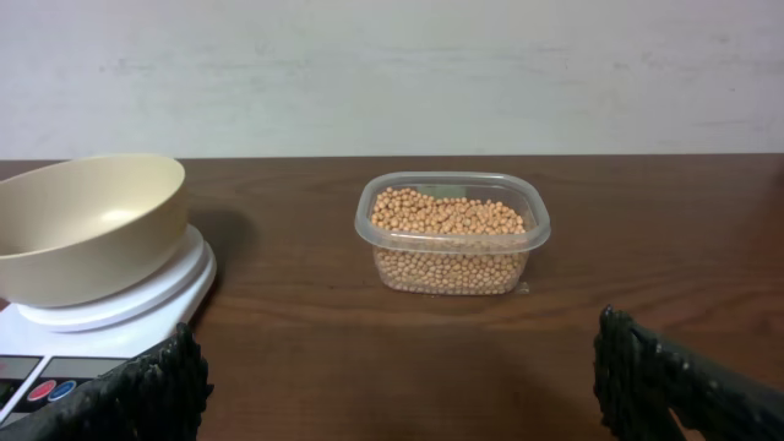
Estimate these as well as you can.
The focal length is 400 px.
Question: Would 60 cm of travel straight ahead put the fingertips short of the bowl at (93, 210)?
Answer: No.

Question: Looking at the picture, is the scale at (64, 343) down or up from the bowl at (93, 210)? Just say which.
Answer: Down.

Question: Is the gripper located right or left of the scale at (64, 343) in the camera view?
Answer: Right.

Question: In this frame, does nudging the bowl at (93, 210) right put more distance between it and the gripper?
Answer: No.

